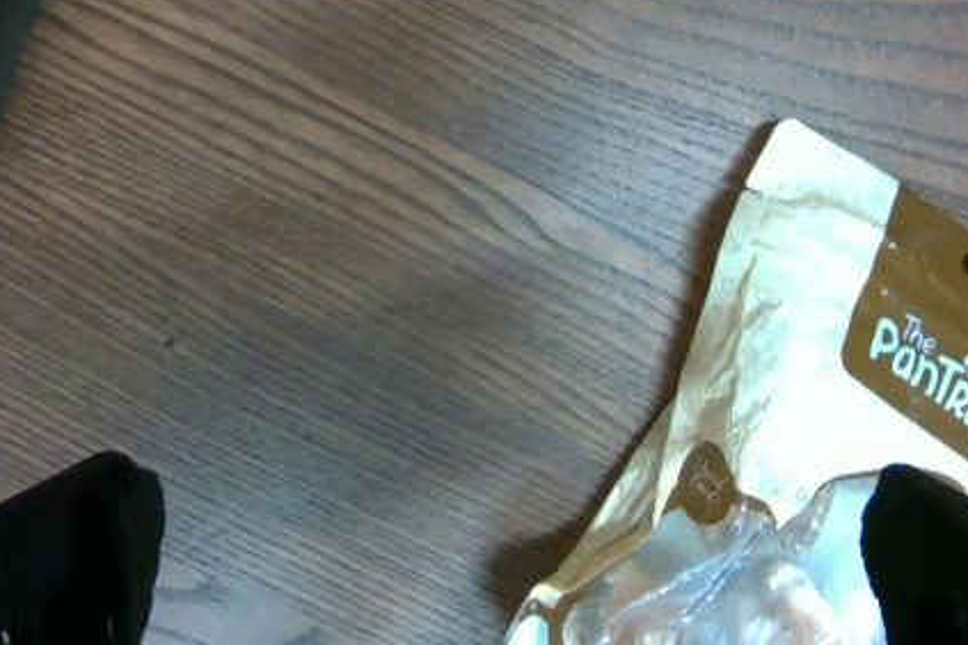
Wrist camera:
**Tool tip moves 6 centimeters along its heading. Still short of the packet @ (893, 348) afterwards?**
Yes

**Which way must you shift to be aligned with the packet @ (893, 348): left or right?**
right

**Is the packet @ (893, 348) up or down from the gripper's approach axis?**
Down

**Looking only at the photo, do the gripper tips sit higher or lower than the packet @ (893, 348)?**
Lower

